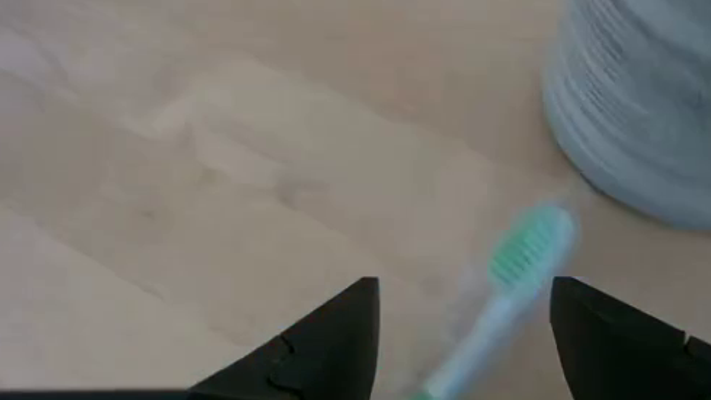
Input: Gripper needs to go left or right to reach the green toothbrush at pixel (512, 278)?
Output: Right
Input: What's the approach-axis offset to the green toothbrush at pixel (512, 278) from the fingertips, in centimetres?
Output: ~3.7 centimetres
